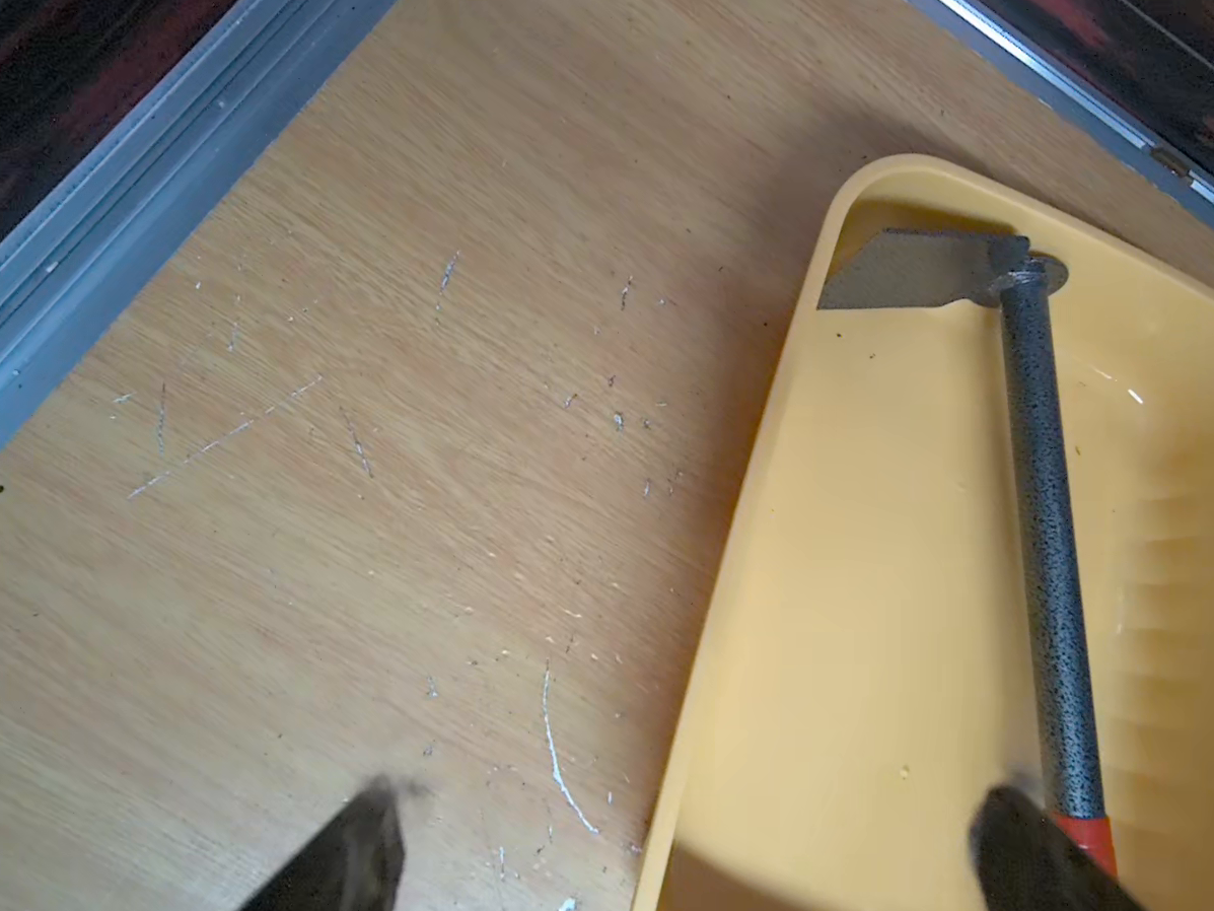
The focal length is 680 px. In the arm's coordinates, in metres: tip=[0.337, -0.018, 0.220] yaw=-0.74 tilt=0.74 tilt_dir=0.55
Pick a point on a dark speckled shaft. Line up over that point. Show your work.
Dark speckled shaft: pixel (1066, 705)
Where the gripper would land: (550, 677)
Offset right in the picture: about 0.208 m
Offset up in the picture: about -0.010 m
Picture right, in the arm's axes = (cos(yaw), sin(yaw)) = (cos(-0.74), sin(-0.74)) = (0.738, -0.674)
Picture up, in the arm's axes = (-sin(yaw), cos(yaw)) = (0.674, 0.738)
Move = offset right * picture right + offset up * picture up = 0.208 * (0.738, -0.674) + (-0.010) * (0.674, 0.738) = (0.147, -0.148) m
New position = tip + move = (0.337, -0.018) + (0.147, -0.148) = (0.484, -0.166) m
Distance to move = sqrt(0.147^2 + (-0.148)^2) = 0.209 m
Lined up before moving (within 0.02 m)? 0.209 >= 0.02, so no
